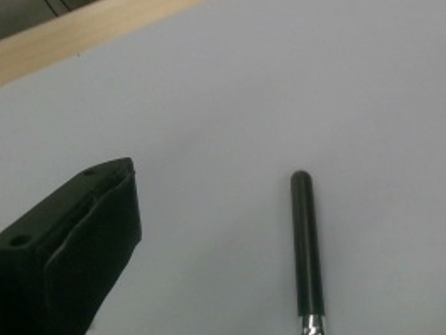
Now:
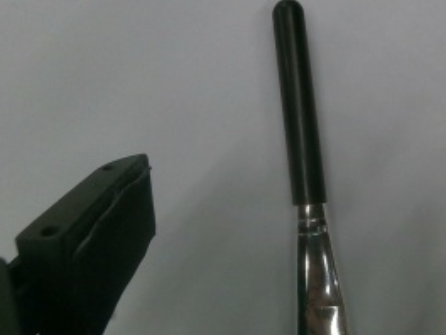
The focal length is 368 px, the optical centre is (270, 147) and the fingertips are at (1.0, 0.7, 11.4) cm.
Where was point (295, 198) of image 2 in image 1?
[300, 310]
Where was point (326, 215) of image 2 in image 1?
[324, 325]
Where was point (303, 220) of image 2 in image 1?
[305, 329]
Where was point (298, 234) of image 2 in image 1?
out of view
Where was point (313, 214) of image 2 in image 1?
[314, 322]
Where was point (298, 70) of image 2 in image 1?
[306, 215]
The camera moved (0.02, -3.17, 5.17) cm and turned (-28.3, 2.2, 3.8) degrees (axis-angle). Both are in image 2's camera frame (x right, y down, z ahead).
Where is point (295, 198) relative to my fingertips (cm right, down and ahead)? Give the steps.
Same point in image 1: (300, 310)
Lens distortion: small
Without the rotation = (300, 310) rotated by (28.3, -2.2, -3.8) degrees = (288, 117)
Disparity in y = 117 - 198 = -81 px
Pixels from centre = 117 - 147 = -30 px
Depth = (focal length × move down - pixels from centre × move ahead) / disparity = (368 × (-3.17) - (-30) × 5.17) / (-81) = (-1166.56 - (-155.1)) / (-81) = -1011.46 / (-81) = 12.5 cm
Right of the camera = (x - centre x) × depth / focal length = (295 - 270) × 12.5 / 368 = 0.8 cm
Down from the camera = (y - centre y) × depth / focal length = (198 - 147) × 12.5 / 368 = 1.7 cm
From the fingertips = (right, down, depth) - fingertips = (0.8, 1.7, 12.5) - (1.0, 0.7, 11.4) = (-0.2, 1.0, 1.1) cm
Between the fingers? maybe
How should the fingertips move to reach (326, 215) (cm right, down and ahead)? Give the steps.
Same point in image 1: (324, 325)
Lens distortion: small
Without the rotation = (324, 325) rotated by (28.3, -2.2, -3.8) degrees = (310, 128)
Disparity in y = 128 - 215 = -87 px
Pixels from centre = 128 - 147 = -19 px
Depth = (focal length × move down - pixels from centre × move ahead) / disparity = (368 × (-3.17) - (-19) × 5.17) / (-87) = (-1166.56 - (-98.23)) / (-87) = -1068.33 / (-87) = 12.3 cm
Right of the camera = (x - centre x) × depth / focal length = (326 - 270) × 12.3 / 368 = 1.9 cm
Down from the camera = (y - centre y) × depth / focal length = (215 - 147) × 12.3 / 368 = 2.3 cm
From the fingertips = (right, down, depth) - fingertips = (1.9, 2.3, 12.3) - (1.0, 0.7, 11.4) = (0.9, 1.6, 0.9) cm
Between the fingers? maybe
